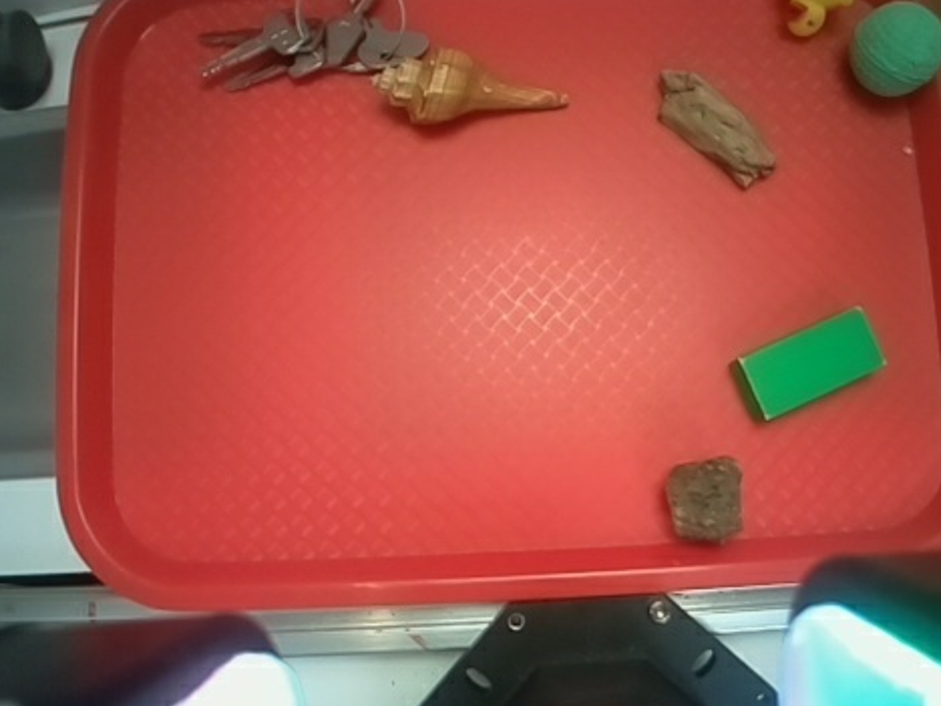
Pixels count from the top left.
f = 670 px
width of the green block in scene: 0.028 m
physical length of the green block: 0.062 m
